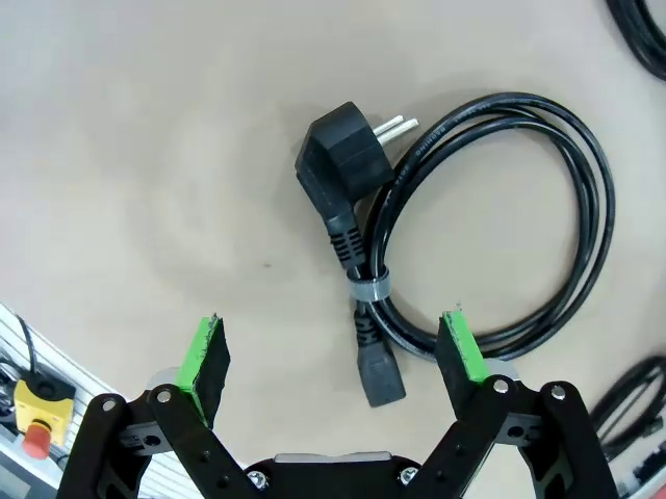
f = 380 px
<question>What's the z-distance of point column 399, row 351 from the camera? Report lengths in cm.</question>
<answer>21.6 cm from the camera.</answer>
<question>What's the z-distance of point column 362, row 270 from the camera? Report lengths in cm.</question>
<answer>17.6 cm from the camera.</answer>
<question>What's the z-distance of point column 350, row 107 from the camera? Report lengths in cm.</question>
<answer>14.2 cm from the camera.</answer>
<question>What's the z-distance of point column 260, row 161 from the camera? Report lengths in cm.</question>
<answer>16.7 cm from the camera.</answer>
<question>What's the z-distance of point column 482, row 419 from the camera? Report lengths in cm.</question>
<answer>8.5 cm from the camera.</answer>
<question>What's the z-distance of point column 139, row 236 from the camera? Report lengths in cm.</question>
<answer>17.5 cm from the camera.</answer>
